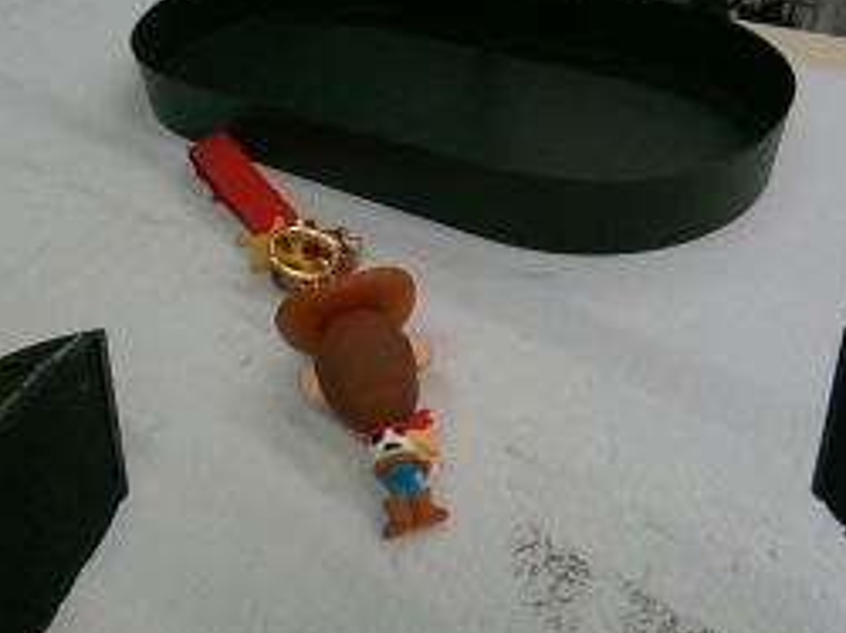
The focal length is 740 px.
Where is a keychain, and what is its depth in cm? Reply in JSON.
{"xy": [346, 306], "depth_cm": 19.8}
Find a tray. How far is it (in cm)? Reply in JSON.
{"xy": [556, 116], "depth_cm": 31.4}
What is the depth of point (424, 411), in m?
0.191
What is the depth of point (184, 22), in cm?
38.5
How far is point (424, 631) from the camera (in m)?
0.162
